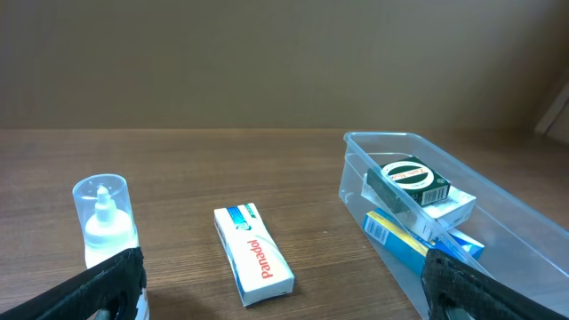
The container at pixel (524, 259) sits 296 mm from the camera.
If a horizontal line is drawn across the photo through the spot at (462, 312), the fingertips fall above it.
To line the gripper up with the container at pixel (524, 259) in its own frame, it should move 249 mm right and 150 mm down.
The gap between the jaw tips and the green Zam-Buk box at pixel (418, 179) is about 270 mm.
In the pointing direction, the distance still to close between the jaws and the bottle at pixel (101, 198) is 82 mm.
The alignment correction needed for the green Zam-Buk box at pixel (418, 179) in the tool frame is 148 mm right and 87 mm down.
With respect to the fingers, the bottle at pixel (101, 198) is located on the left.
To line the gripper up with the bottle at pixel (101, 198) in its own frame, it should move 116 mm left and 30 mm down.
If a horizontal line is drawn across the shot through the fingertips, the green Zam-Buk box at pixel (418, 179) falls above it.
